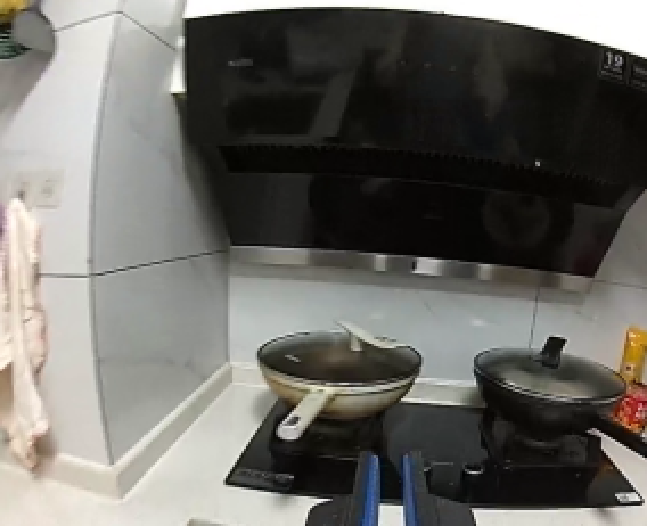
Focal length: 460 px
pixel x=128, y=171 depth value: 69 cm
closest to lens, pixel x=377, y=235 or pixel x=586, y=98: pixel x=586, y=98
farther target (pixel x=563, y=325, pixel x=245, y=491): pixel x=563, y=325
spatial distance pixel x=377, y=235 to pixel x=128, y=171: 56 cm
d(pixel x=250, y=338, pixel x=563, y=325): 83 cm
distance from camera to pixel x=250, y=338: 120 cm
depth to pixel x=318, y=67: 74 cm
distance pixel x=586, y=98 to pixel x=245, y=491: 88 cm
